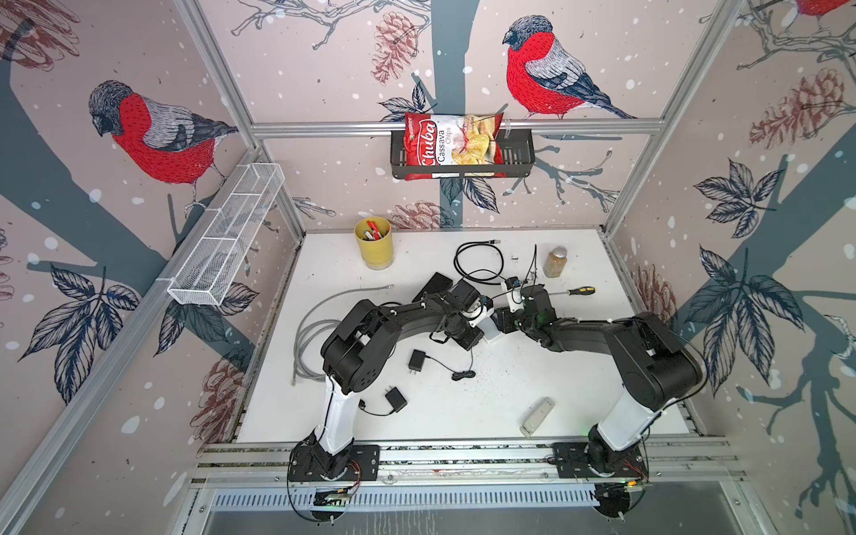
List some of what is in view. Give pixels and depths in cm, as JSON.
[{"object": "yellow pen cup", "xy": [375, 235], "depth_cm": 106.4}, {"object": "beige power strip", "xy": [537, 417], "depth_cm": 78.0}, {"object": "red cassava chips bag", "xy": [430, 140], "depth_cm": 89.1}]
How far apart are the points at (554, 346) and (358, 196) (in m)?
0.82
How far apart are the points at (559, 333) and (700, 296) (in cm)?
46.1
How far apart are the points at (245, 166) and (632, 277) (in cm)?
128.4
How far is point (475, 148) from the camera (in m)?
0.89
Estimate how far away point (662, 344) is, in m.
0.51
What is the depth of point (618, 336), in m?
0.51
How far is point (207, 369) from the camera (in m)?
0.80
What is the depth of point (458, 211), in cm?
122.0
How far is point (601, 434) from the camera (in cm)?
64.9
